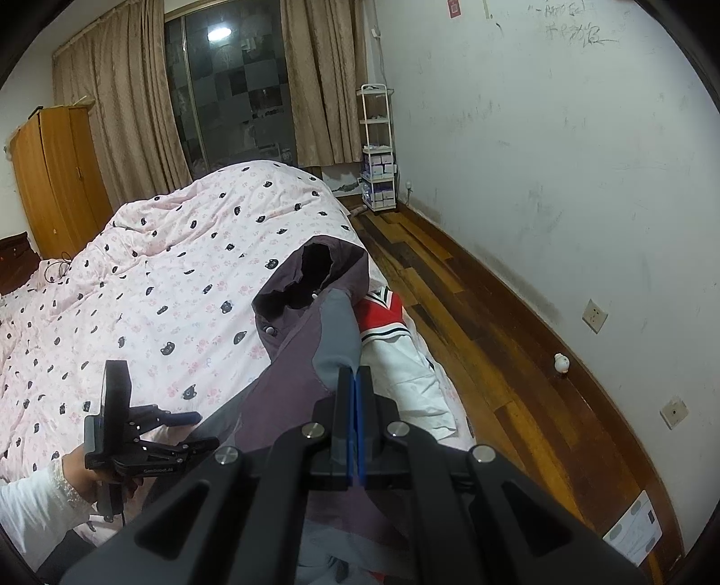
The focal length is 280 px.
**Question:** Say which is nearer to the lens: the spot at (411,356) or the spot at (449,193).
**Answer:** The spot at (411,356) is in front.

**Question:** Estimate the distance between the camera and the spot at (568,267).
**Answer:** Around 30.2 in.

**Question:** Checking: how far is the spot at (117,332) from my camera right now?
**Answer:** 20.5 in or so.

